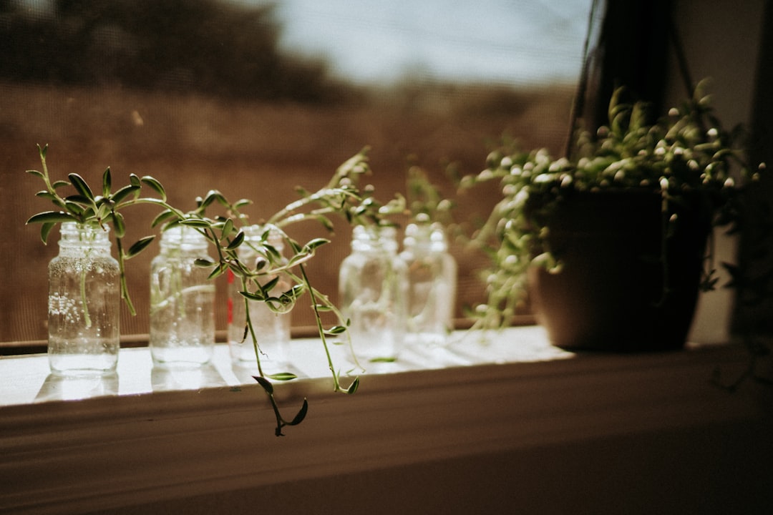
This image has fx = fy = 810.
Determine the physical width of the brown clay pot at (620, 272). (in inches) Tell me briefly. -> Probably around 5.7 inches.
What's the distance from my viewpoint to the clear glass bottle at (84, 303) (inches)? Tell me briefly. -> 19.6 inches or so.
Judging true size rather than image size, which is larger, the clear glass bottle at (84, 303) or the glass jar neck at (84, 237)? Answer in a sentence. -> The clear glass bottle is bigger.
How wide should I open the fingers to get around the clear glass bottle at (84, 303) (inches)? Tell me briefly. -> Around 1.8 inches across.
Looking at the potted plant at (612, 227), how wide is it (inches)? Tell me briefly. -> Just about 7.2 inches.
